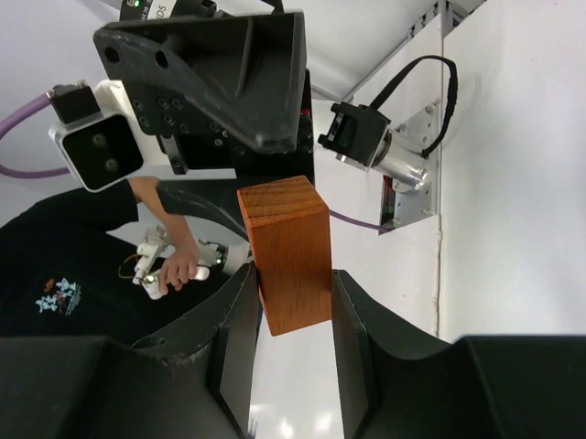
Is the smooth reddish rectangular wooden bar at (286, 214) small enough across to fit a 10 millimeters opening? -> nope
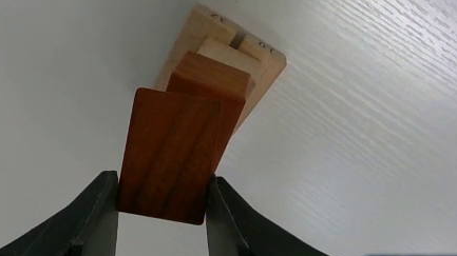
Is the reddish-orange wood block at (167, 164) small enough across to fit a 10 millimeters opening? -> nope
